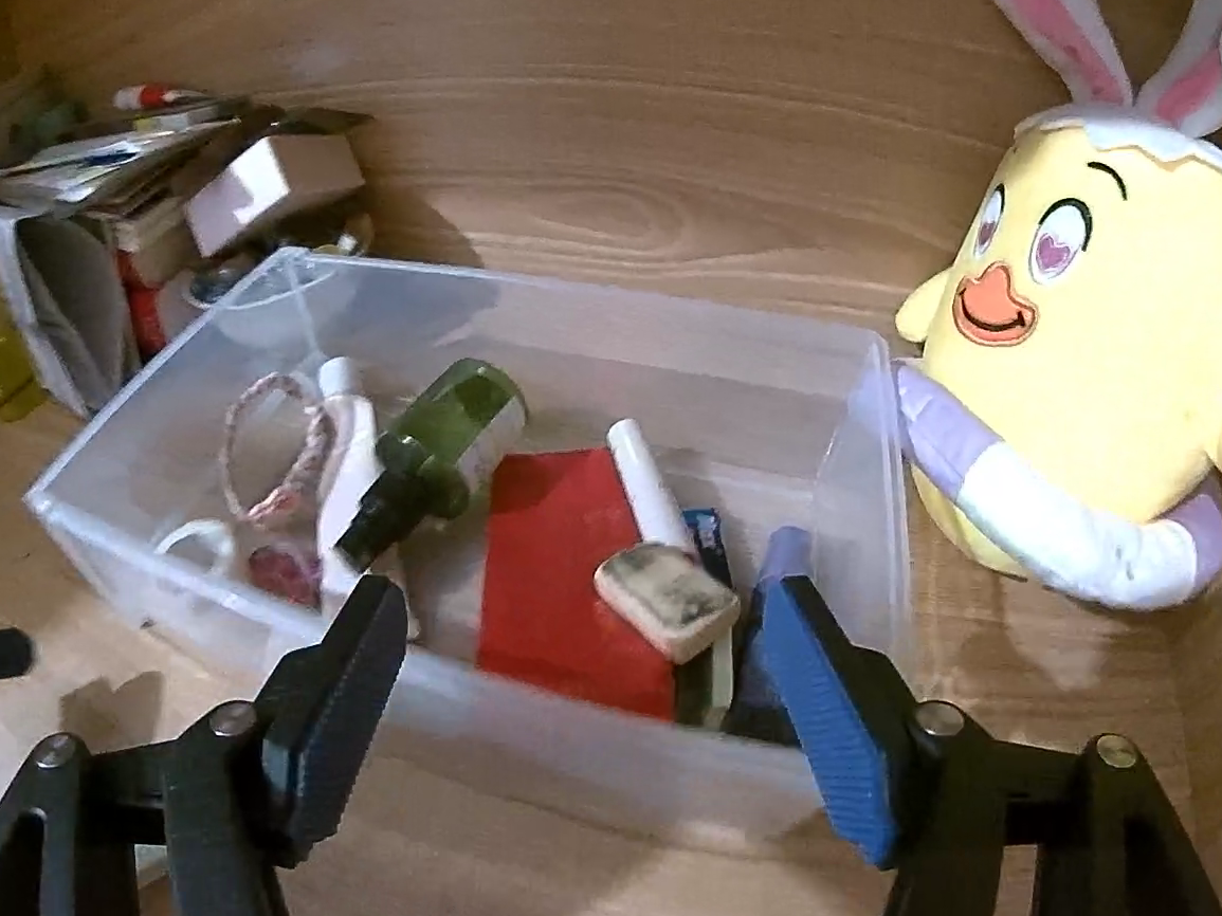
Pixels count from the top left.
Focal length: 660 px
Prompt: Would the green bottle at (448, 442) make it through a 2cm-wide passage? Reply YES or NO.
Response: NO

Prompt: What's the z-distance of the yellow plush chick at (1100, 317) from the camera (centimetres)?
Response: 14.4

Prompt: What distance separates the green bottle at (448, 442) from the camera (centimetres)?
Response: 23.2

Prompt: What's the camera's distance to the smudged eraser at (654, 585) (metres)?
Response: 0.185

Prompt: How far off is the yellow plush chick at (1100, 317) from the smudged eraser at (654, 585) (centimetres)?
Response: 15.7

